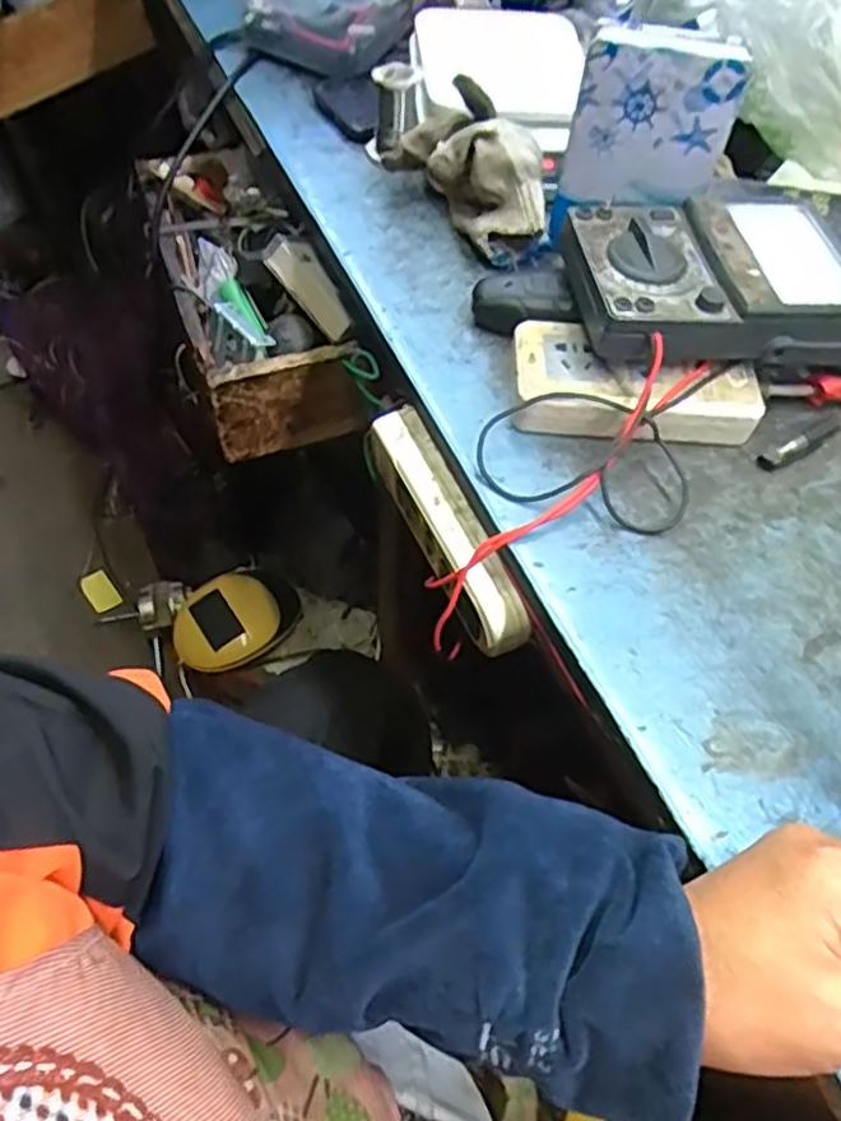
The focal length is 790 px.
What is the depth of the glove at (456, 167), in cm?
56.8
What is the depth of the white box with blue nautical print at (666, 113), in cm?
50.2
